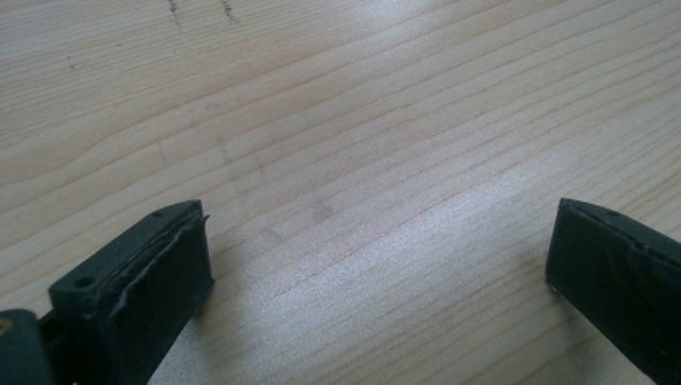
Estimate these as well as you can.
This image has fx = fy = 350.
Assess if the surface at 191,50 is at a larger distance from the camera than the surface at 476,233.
Yes
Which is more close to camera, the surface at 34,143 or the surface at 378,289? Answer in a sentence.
From the camera's viewpoint, the closer of the surface at 34,143 and the surface at 378,289 is the surface at 378,289.
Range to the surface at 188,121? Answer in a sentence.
Relative to the camera, the surface at 188,121 sits at a depth of 12.3 cm.
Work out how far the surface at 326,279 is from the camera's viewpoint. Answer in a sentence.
In this image, the depth of the surface at 326,279 is roughly 9.9 cm.
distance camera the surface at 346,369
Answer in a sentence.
The surface at 346,369 is at a depth of 8.9 cm.
